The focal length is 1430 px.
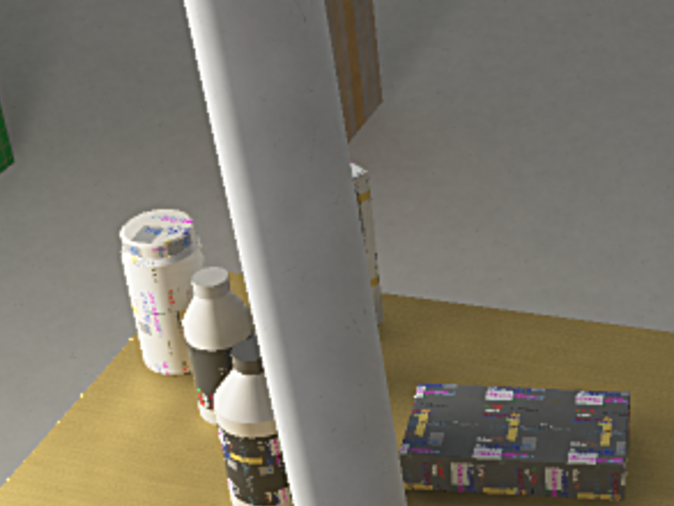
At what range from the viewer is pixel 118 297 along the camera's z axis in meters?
2.728

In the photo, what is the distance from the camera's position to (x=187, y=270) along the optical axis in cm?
127.1

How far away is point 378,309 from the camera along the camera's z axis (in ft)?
4.439

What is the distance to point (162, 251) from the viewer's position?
4.112 ft

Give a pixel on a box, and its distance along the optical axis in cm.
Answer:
(518,440), 113.6 cm

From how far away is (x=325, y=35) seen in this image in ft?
2.160

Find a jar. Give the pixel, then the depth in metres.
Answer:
[162, 284], 1.267 metres

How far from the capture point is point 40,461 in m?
1.243

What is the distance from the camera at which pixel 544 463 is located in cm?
111.3

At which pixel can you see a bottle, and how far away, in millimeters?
[215,334], 1206 millimeters

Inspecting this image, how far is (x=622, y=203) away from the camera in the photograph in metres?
2.832
